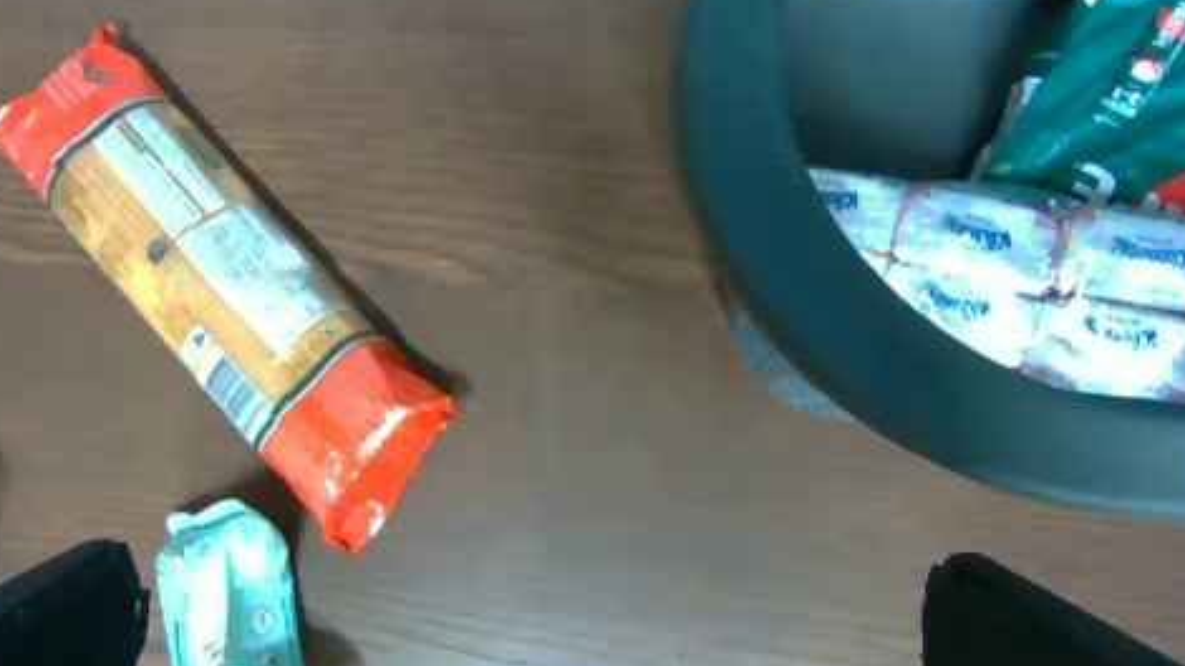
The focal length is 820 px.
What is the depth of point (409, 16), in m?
0.463
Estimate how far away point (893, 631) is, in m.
0.371
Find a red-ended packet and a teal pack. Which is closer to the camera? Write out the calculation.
Red-ended packet: pixel (316, 389), depth ≈ 37.5 cm
Teal pack: pixel (1173, 94), depth ≈ 30.3 cm
Compare the depths: 30.3 < 37.5
Answer: teal pack
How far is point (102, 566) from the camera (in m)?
0.090
